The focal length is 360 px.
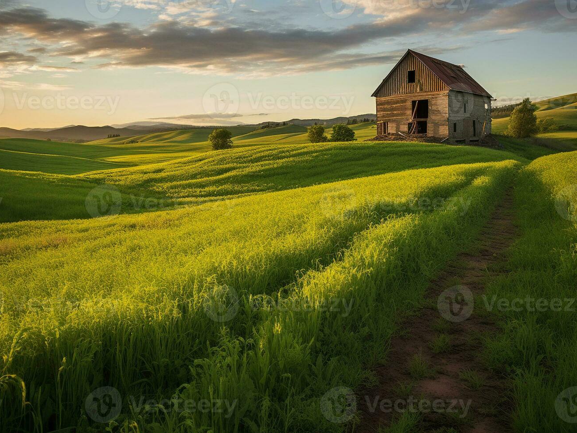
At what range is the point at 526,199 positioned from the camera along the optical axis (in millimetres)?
13282

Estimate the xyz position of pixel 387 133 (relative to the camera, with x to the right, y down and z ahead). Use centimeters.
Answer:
(1413, -1179, 5049)

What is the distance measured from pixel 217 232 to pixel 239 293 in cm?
467

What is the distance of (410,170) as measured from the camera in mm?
23851

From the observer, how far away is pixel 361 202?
11.5 meters

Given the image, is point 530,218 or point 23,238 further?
point 23,238

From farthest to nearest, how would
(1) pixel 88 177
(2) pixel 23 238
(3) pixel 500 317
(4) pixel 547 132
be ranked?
1. (4) pixel 547 132
2. (1) pixel 88 177
3. (2) pixel 23 238
4. (3) pixel 500 317

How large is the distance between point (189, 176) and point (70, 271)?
85.8 feet

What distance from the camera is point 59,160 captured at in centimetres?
5489

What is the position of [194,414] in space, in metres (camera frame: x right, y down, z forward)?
(-0.73, 1.55, 2.89)

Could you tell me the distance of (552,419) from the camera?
9.76 ft

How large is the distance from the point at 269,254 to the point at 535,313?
13.7 feet

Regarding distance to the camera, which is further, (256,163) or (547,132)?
(547,132)

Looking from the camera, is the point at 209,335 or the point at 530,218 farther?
the point at 530,218

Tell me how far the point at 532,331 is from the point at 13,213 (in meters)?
21.7

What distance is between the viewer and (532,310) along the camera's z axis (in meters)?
4.91

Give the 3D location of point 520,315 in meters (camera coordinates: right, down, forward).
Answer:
(3.27, 1.39, 4.89)

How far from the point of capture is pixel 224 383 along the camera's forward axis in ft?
10.2

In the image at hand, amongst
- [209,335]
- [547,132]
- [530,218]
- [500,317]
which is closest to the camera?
[209,335]

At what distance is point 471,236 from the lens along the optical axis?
917cm

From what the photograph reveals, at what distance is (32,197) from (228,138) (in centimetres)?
5660

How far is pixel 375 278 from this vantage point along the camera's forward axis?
5.69 meters

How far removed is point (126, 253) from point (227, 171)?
2463cm
